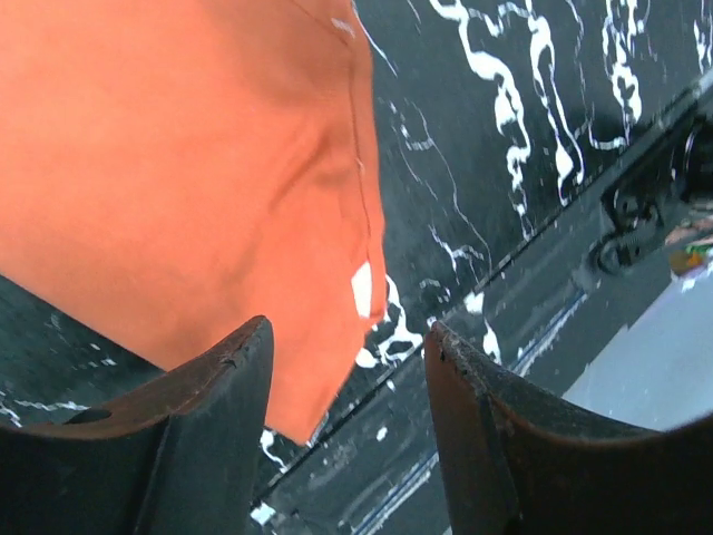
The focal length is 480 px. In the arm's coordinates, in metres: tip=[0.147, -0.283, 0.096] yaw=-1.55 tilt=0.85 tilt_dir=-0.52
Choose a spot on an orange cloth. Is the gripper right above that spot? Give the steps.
Orange cloth: pixel (135, 138)
Where the gripper would land: (259, 284)
Error right in the image ≈ -0.047 m
Error up in the image ≈ 0.062 m
Image right, in the arm's axes = (cos(yaw), sin(yaw)) = (cos(-1.55), sin(-1.55)) = (0.021, -1.000)
Image up, in the arm's axes = (-sin(yaw), cos(yaw)) = (1.000, 0.021)
Move = error right × image right + error up × image up = -0.047 × (0.021, -1.000) + 0.062 × (1.000, 0.021) = (0.061, 0.048) m
New position = tip + move = (0.147, -0.283) + (0.061, 0.048) = (0.208, -0.235) m
Distance to move = √(0.061² + 0.048²) = 0.078 m
Lined up (within 0.02 m)? 0.078 ≥ 0.02, so no
